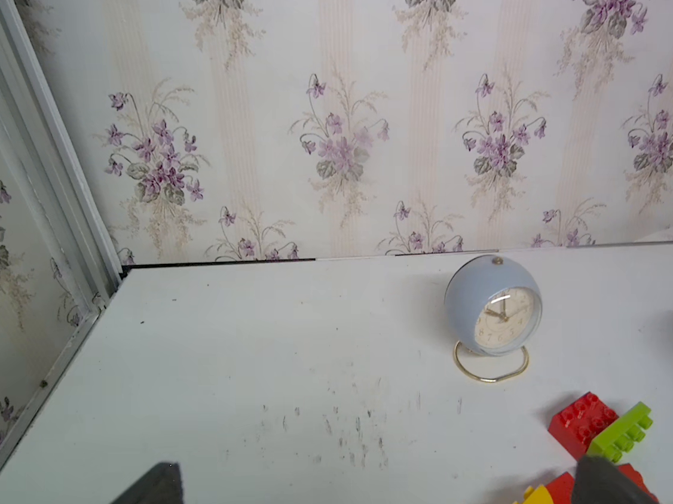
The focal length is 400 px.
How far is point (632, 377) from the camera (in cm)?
38.9
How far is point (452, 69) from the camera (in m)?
0.49
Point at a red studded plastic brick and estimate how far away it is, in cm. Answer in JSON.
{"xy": [586, 417], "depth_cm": 33.3}
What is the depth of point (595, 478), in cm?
8.6
